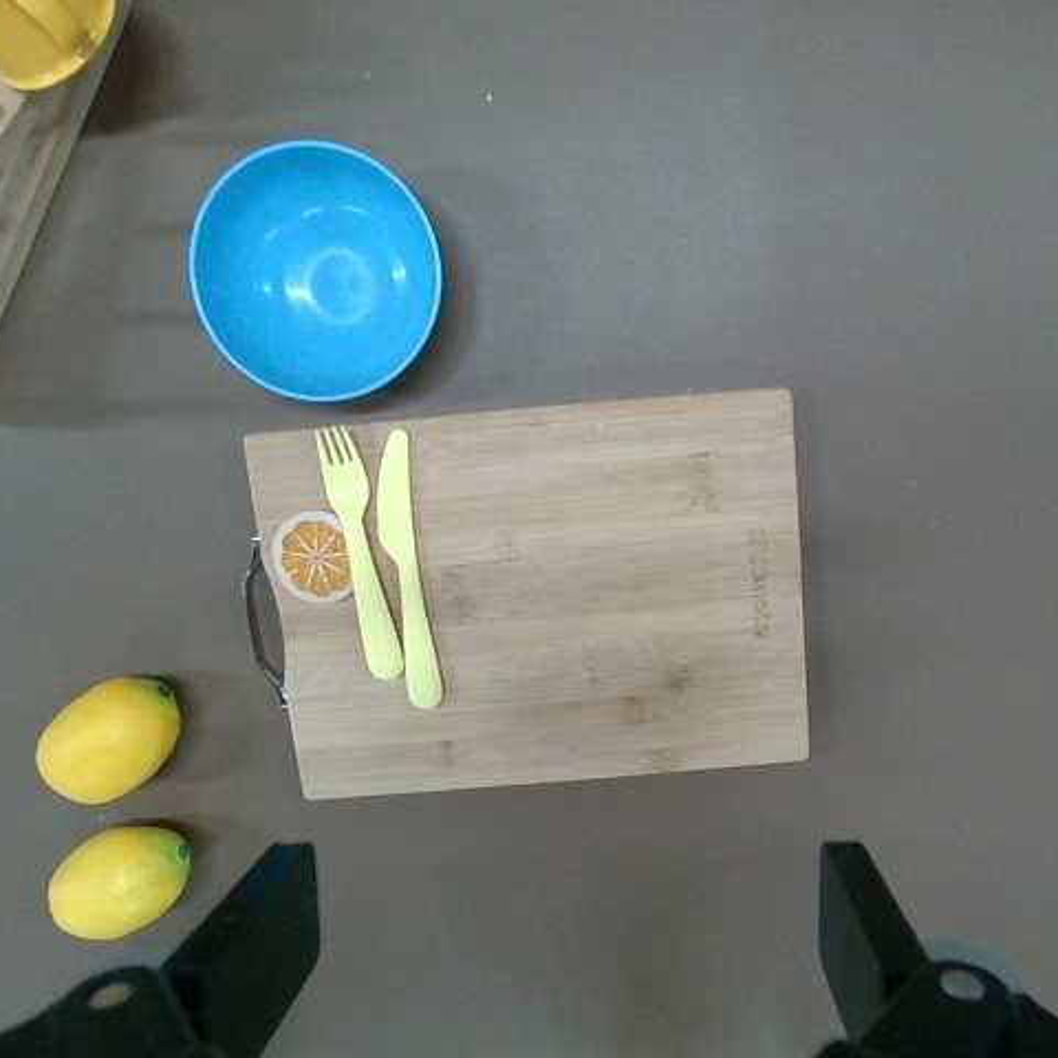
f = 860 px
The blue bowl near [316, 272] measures 135 mm across.
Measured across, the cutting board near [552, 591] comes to 323 mm.
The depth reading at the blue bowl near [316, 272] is 491 mm.
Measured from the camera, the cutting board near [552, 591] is 528 mm away.
